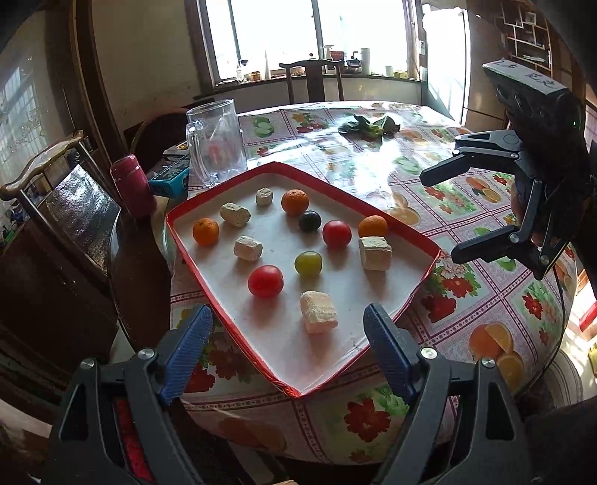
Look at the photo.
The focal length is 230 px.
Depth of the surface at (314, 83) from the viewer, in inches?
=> 52.1 inches.
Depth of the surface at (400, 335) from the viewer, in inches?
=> 3.3 inches.
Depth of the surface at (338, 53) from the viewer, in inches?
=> 51.2 inches.
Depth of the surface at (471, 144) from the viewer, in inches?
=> 6.1 inches.
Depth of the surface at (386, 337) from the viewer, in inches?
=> 3.4 inches.
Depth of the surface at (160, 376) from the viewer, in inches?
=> 2.5 inches.
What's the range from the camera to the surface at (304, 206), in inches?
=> 11.8 inches.
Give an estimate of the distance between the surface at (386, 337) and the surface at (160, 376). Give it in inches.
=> 3.6 inches.
